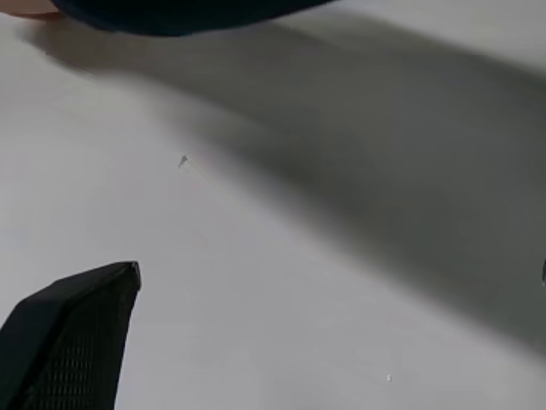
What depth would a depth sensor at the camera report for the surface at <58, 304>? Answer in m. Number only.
0.077

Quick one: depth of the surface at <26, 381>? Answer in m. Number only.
0.064

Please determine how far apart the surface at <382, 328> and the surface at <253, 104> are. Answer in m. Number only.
0.130

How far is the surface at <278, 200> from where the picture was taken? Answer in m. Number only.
0.255

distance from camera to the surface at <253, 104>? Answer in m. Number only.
0.290

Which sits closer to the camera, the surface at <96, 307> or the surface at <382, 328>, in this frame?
surface at <96, 307>

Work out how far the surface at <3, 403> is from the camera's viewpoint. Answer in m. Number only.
0.061

